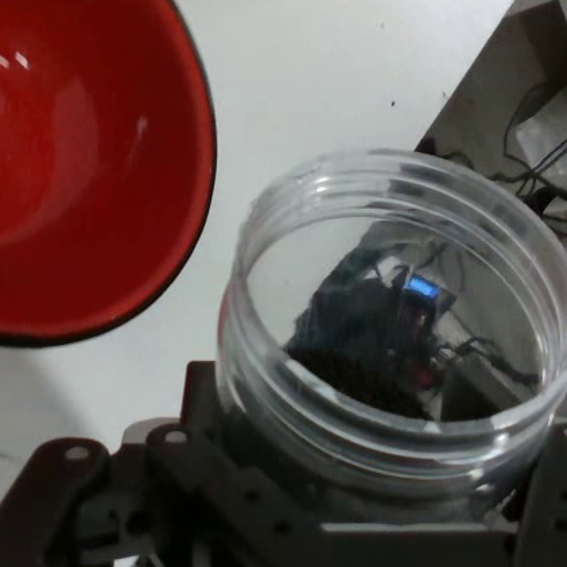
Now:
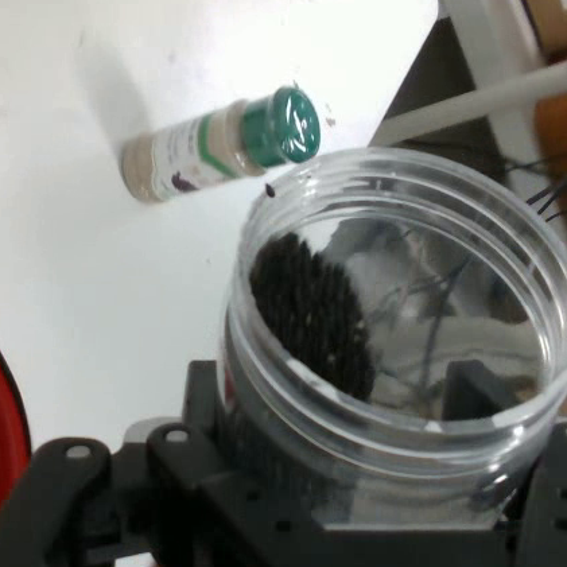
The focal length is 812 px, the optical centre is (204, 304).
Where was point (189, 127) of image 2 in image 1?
out of view
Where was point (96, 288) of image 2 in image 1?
[274, 30]
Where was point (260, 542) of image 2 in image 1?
on the gripper
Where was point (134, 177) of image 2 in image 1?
out of view
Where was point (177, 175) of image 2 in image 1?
out of view
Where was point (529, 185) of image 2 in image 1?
out of view
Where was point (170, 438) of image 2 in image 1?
on the gripper
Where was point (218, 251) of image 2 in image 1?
[396, 16]
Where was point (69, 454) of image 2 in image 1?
on the gripper
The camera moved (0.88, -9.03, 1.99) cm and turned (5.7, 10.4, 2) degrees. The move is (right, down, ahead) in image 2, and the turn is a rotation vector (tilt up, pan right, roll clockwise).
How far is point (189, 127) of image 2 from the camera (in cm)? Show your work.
In image 1: out of view, so can't triangulate
Depth: about 41.0 cm
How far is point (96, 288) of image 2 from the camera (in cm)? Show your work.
In image 1: (274, 30)
Lens distortion: small
With the camera's turn undone = (274, 30) rotated by (-5.7, -10.4, -2) degrees = (118, 117)
Disparity in y = 117 - 288 = -171 px
Pixels from centre = 117 - 304 = -187 px
Depth = (focal length * move down - pixels from centre * move ahead) / disparity = (812 * (-9.03) - (-187) * 1.99) / (-171) = (-7332.36 - (-372.13)) / (-171) = -6960.23 / (-171) = 40.7 cm
